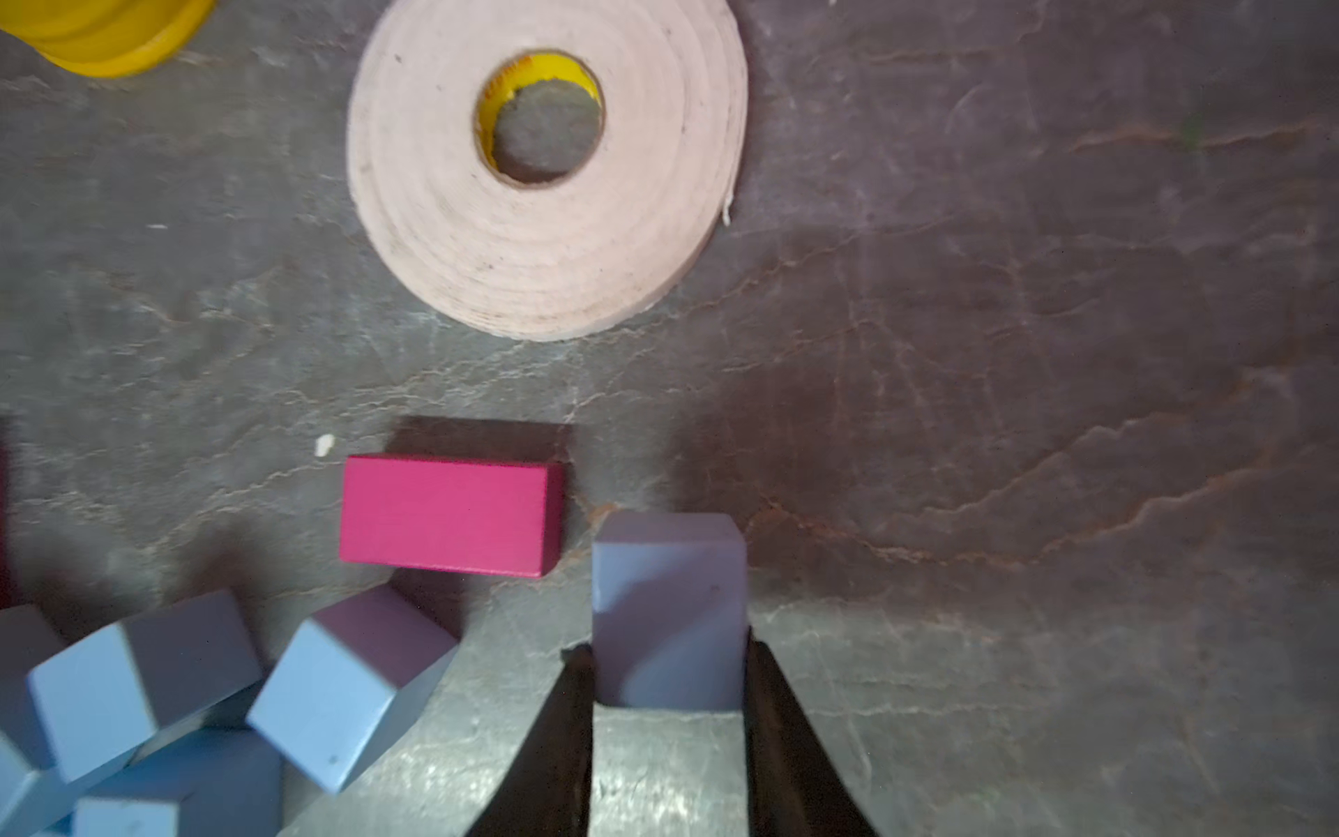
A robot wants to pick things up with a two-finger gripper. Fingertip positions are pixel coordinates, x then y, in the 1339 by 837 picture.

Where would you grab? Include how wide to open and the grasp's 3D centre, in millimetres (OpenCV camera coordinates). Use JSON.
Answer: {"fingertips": [[333, 513], [603, 519]], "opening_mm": 85, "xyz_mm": [-59, 30, 141]}

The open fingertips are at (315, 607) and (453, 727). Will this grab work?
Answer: Yes

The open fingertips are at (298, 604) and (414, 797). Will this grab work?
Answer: Yes

